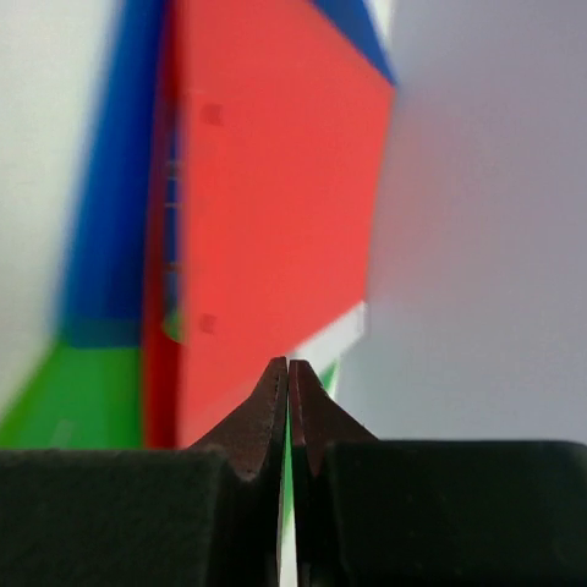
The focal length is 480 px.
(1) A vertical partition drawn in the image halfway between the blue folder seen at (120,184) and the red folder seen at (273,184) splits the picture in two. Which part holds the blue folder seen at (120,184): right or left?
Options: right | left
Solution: left
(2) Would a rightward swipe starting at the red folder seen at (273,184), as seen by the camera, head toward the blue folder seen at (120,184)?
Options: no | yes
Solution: no
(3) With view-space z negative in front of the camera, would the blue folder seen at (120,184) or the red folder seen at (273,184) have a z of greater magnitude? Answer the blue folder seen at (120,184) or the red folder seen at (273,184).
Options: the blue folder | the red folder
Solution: the red folder
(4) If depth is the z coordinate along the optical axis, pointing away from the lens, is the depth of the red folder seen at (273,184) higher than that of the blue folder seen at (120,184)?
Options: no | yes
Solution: yes
